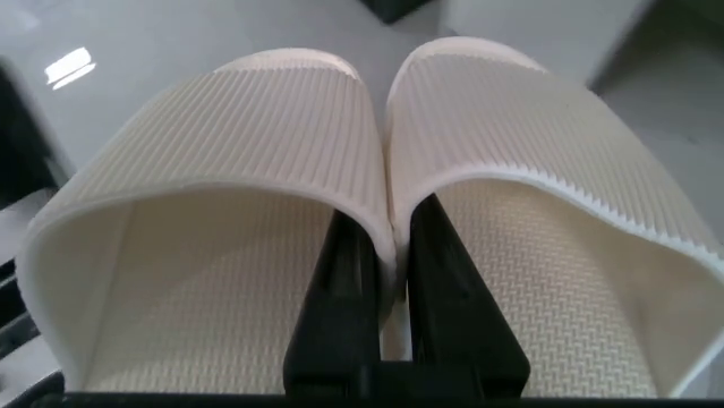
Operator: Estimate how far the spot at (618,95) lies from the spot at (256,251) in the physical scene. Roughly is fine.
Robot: 0.67m
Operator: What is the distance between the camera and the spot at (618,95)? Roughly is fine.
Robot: 0.60m
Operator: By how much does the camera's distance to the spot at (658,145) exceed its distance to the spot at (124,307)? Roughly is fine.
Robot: 0.44m
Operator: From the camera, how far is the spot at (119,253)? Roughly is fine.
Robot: 0.13m
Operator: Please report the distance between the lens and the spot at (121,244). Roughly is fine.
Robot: 0.13m
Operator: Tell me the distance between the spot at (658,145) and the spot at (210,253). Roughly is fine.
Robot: 0.67m
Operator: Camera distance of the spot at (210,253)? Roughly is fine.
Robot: 0.14m
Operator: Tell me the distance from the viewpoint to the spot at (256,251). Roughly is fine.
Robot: 0.14m
